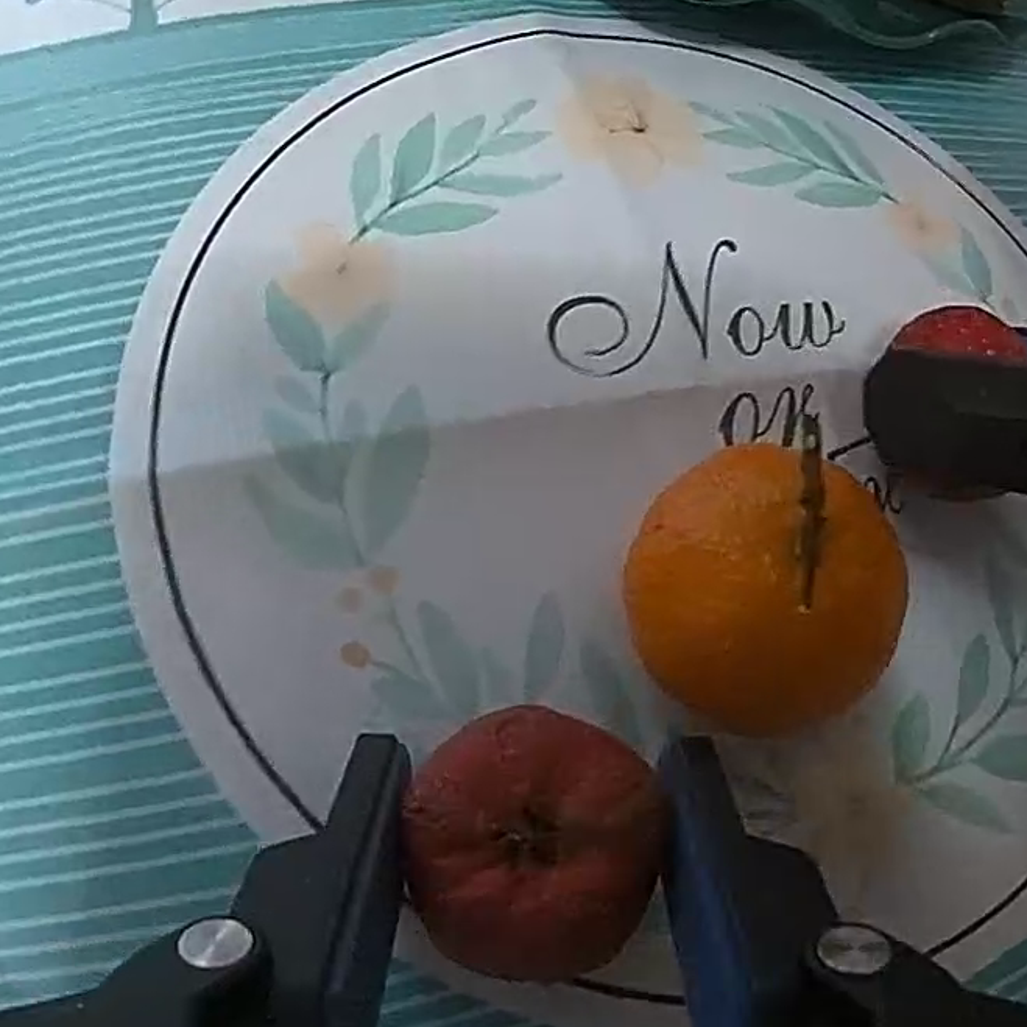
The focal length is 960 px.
Query: If you convert top-origin pixel y to y-up coordinates using y' = height - y, which has the larger y', the red fruit at x=536, y=823 or the orange fruit at x=727, y=635?
Result: the orange fruit
Query: Numbering them 1 and 2 from the right in this photo, which gets number 1, the red fruit at x=536, y=823 or the orange fruit at x=727, y=635?
Result: the orange fruit
Query: Scanning this photo from bottom to top, which of the orange fruit at x=727, y=635 or the red fruit at x=536, y=823 do you reach last?
Result: the orange fruit
Query: Imagine showing someone this image flipped left-to-right; which object would they see farther left, the orange fruit at x=727, y=635 or the red fruit at x=536, y=823?
Result: the orange fruit
